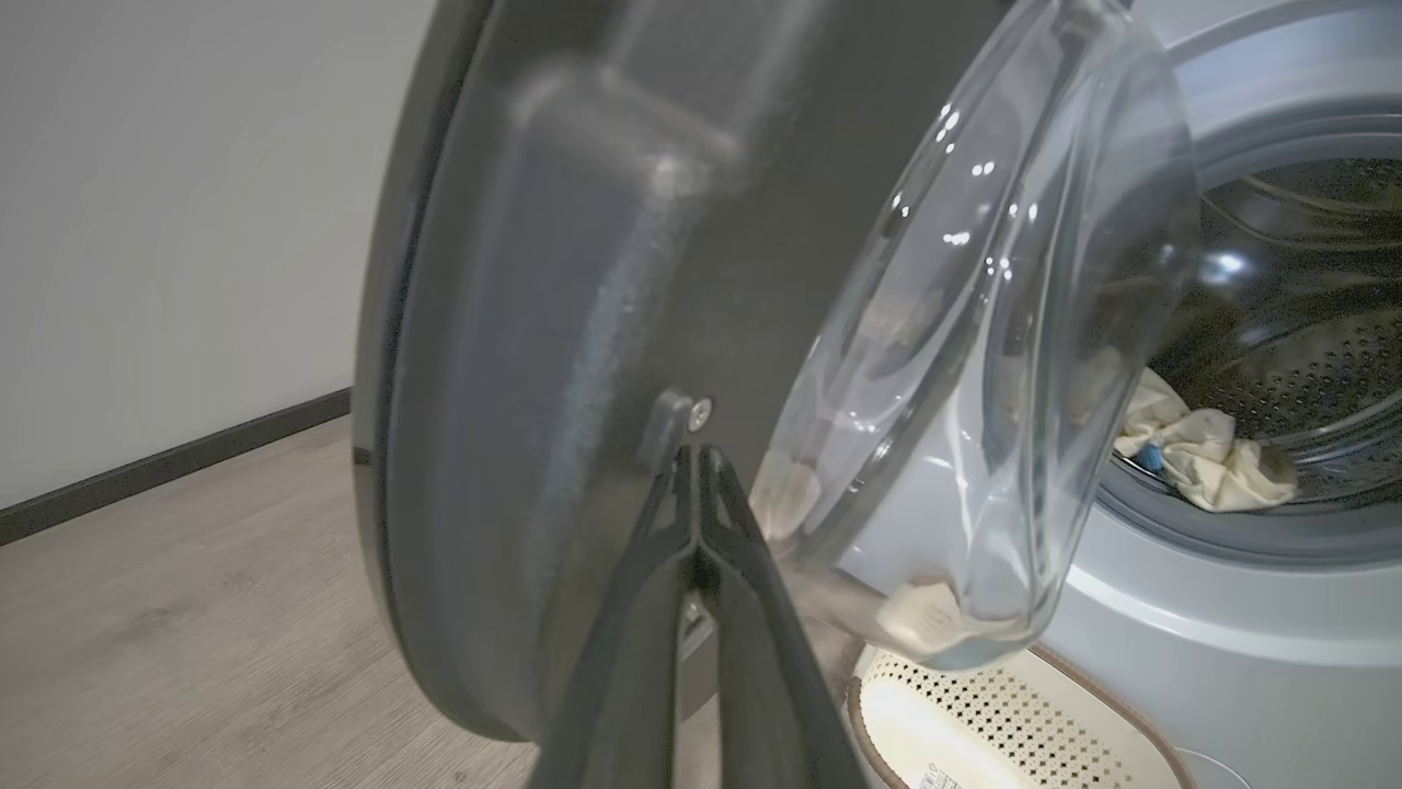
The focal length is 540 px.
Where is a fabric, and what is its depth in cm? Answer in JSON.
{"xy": [1214, 472], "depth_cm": 44.9}
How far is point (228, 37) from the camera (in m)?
0.548
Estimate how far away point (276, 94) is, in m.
0.603
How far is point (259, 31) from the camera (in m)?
0.564
